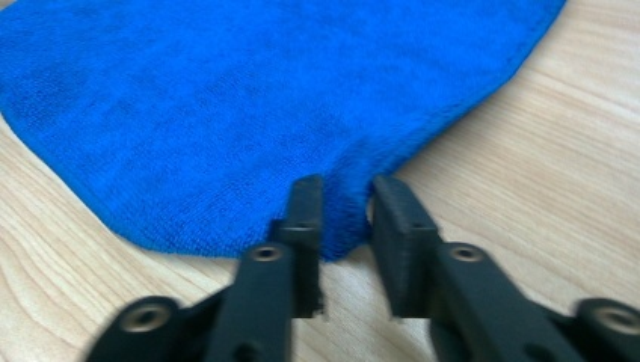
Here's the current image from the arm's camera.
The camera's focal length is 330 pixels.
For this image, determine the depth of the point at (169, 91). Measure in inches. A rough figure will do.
About 7 in.
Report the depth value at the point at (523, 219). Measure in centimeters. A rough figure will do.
About 12 cm.
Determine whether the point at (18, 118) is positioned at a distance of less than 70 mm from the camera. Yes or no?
No.
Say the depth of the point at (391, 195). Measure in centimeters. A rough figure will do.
About 9 cm.
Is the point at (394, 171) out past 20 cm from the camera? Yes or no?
No.
